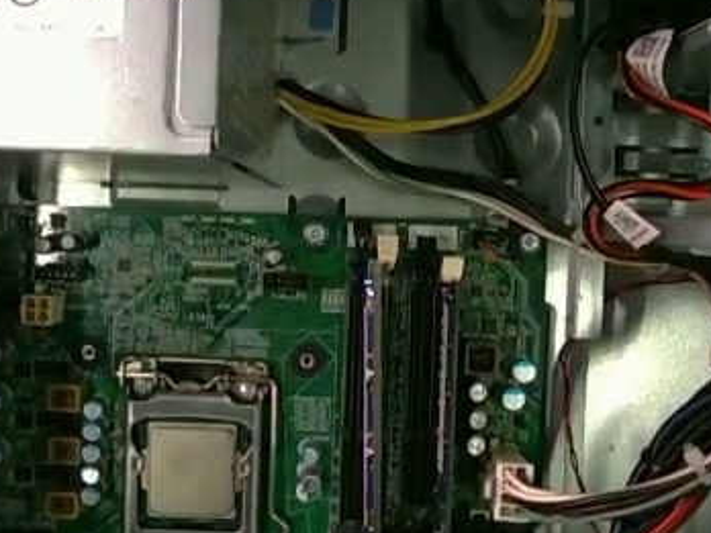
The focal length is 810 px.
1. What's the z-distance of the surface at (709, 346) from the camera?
29.6 cm
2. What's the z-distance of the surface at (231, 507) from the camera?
27.4 cm
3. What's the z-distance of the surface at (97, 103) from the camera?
13.2 cm
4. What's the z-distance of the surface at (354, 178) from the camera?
28.3 cm
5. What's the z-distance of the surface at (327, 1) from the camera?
28.0 cm
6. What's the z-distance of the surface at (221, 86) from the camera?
13.6 cm
